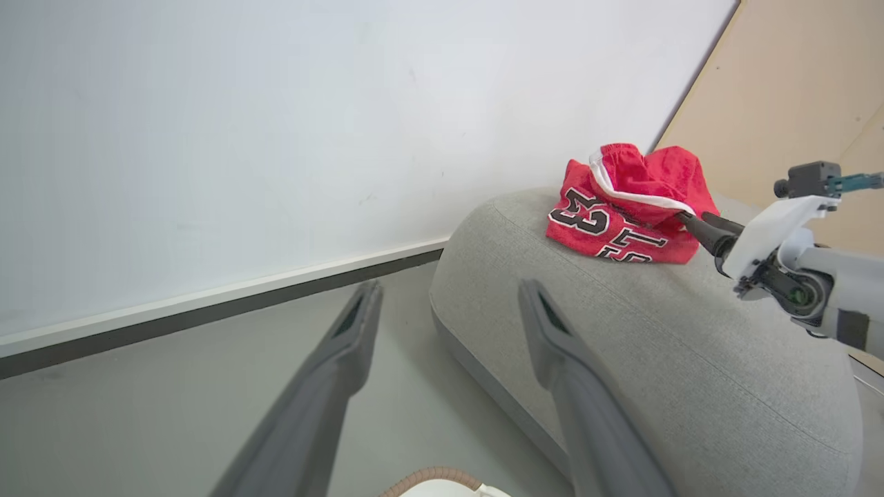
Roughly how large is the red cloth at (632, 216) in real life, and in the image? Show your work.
True size ≈ 14.6 cm
Edges: (630, 260), (637, 148)
Size in pixels = √((637 − 630)² + (260 − 148)²) = 112 px
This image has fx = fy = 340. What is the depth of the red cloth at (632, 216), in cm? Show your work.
Distance = focal length × true size / size in pixels = 340 × 14.6 / 112 = 44.3 cm
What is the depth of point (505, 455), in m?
0.548
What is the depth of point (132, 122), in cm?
36.9
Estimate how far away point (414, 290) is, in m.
0.815
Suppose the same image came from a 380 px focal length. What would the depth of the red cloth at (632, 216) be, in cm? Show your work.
Distance = focal length × true size / size in pixels = 380 × 14.6 / 112 = 49.5 cm
